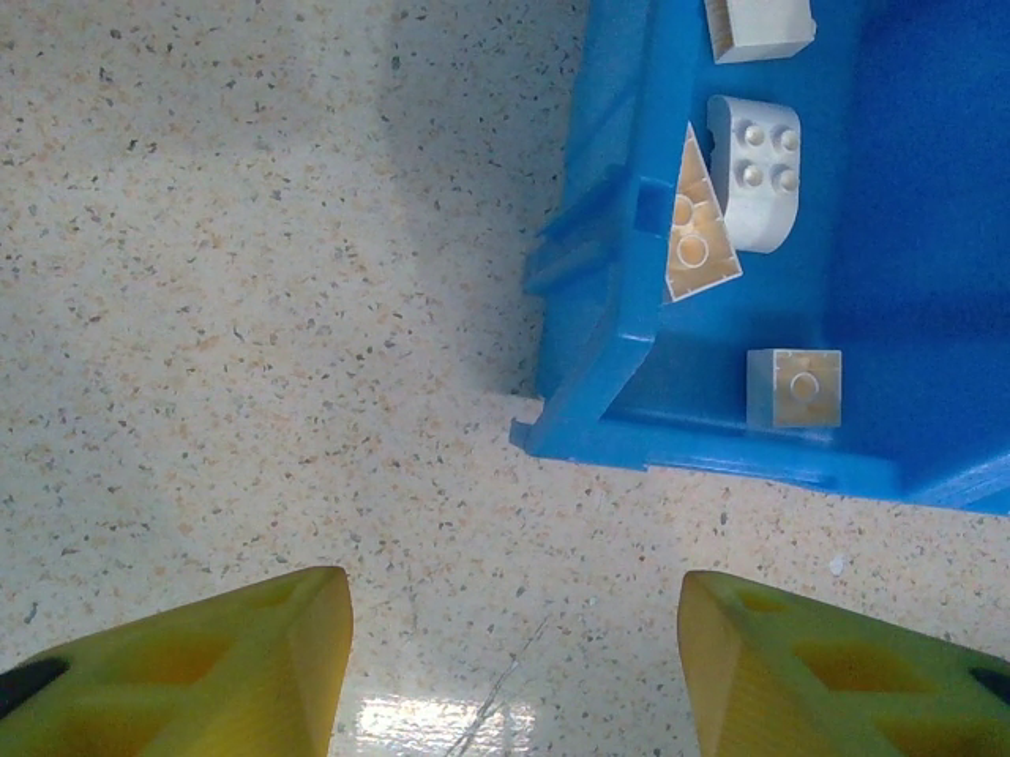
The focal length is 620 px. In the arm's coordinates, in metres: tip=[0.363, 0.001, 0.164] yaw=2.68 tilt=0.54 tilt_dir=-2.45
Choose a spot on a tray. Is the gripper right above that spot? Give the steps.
Tray: pixel (608, 338)
Spot straight below the gripper: (423, 472)
Offset right in the picture ≈ 0.033 m
Offset up in the picture ≈ 0.044 m
Picture right, in the arm's axes = (cos(yaw), sin(yaw)) = (cos(2.68), sin(2.68)) = (-0.895, 0.445)
Picture up, in the arm's axes = (-sin(yaw), cos(yaw)) = (-0.445, -0.895)
Move = offset right * picture right + offset up * picture up = 0.033 * (-0.895, 0.445) + 0.044 * (-0.445, -0.895) = (-0.049, -0.025) m
New position = tip + move = (0.363, 0.001) + (-0.049, -0.025) = (0.314, -0.024) m
Length of the move = sqrt((-0.049)^2 + (-0.025)^2) = 0.055 m
Lined up (within 0.02 m)? 0.055 >= 0.02, so no
